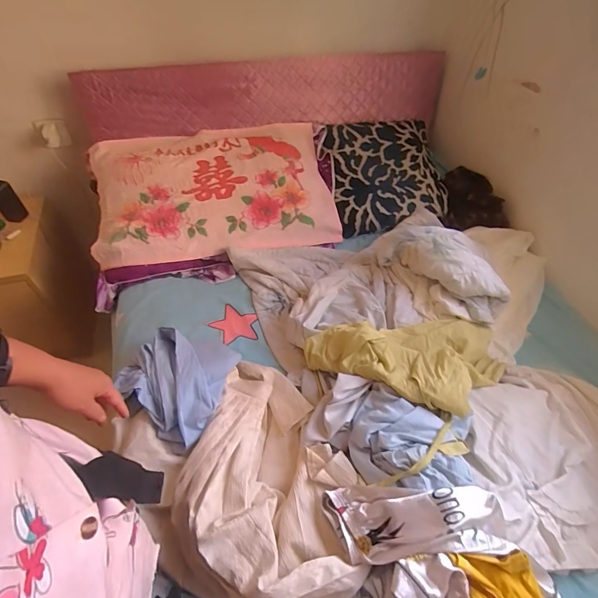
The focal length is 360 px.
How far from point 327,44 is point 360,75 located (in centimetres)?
32.9

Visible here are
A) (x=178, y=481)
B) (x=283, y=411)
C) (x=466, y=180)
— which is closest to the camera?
(x=178, y=481)

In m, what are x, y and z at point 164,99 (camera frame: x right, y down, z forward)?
(-0.447, -0.663, 1.203)

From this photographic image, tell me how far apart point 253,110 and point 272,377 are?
0.979 m

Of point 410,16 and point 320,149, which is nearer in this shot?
point 320,149

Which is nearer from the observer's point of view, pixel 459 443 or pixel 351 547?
pixel 351 547

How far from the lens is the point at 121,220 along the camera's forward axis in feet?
3.564

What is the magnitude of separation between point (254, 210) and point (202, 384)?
60.4 cm

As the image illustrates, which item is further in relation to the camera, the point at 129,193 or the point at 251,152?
the point at 251,152

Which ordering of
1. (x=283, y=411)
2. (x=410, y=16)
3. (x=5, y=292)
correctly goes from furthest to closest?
(x=410, y=16), (x=5, y=292), (x=283, y=411)

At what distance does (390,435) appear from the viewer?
0.687 m

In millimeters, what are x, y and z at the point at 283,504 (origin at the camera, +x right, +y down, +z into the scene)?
(-28, 380, 670)

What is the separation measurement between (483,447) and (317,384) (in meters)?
0.365

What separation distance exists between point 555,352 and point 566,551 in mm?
577

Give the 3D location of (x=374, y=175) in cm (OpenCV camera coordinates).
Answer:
(26.3, -42.8, 125.6)

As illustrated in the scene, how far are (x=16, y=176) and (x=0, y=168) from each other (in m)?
0.051

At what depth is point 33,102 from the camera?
1.176m

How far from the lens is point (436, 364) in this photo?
779 mm

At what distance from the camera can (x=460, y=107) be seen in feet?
4.416

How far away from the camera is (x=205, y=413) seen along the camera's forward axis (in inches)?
29.70

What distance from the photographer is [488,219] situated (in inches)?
46.77

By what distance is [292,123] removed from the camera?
1.316m

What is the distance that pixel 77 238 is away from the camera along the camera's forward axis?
61.28 inches
